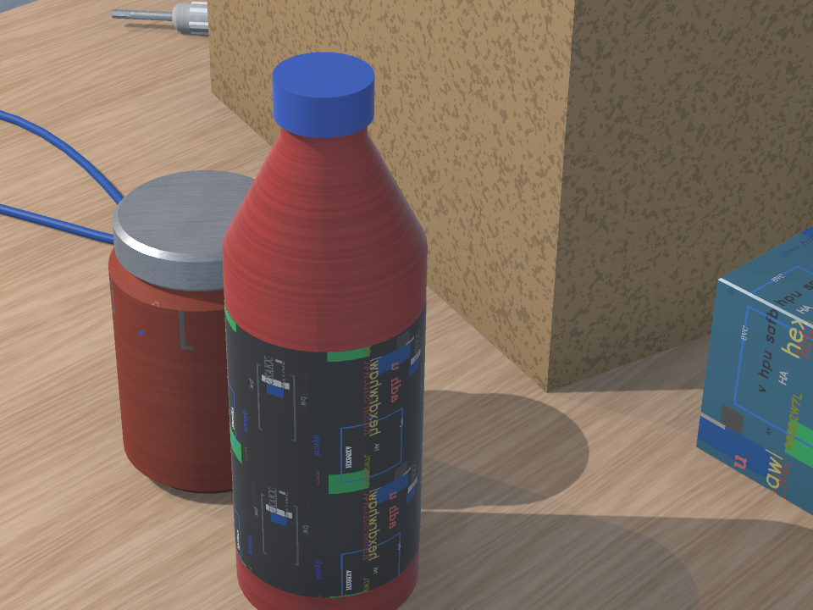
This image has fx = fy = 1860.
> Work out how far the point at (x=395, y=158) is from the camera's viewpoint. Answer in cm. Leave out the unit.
79.5
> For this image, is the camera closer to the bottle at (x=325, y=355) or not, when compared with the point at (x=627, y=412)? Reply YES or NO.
YES
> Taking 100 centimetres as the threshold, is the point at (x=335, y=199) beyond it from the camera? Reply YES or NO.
NO
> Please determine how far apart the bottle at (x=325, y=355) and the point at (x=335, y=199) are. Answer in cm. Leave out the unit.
4.8
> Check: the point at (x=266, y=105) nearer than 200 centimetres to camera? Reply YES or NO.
YES
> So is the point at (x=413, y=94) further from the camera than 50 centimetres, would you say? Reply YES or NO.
YES
